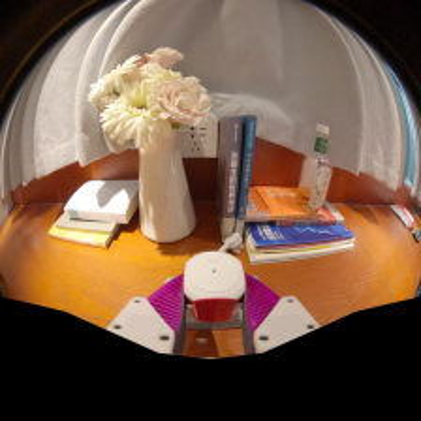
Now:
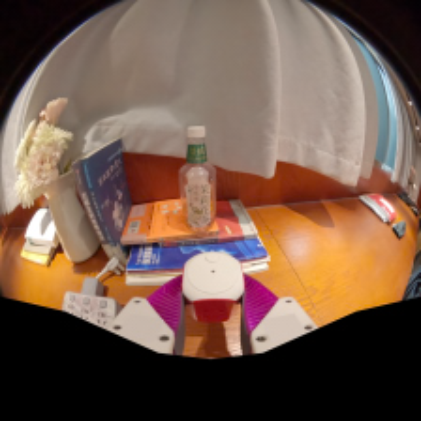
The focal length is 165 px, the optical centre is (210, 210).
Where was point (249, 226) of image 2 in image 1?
[336, 214]
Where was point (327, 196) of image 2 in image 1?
[370, 202]
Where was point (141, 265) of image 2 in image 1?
[270, 241]
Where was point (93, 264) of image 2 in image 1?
[192, 244]
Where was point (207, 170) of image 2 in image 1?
[328, 160]
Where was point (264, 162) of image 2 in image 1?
[356, 163]
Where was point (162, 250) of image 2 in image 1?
[280, 229]
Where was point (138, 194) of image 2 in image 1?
hidden
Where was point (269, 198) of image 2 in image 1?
[337, 196]
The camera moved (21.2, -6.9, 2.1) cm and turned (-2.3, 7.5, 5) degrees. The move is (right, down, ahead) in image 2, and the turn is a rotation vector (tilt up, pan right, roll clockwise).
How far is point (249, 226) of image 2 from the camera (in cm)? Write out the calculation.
Same point in image 1: (336, 214)
Lens distortion: too large to triangulate
Depth by eye ≈ 37.6 cm
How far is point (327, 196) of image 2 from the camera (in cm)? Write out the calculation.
Same point in image 1: (370, 202)
Lens distortion: too large to triangulate
Depth by eye ≈ 55.5 cm
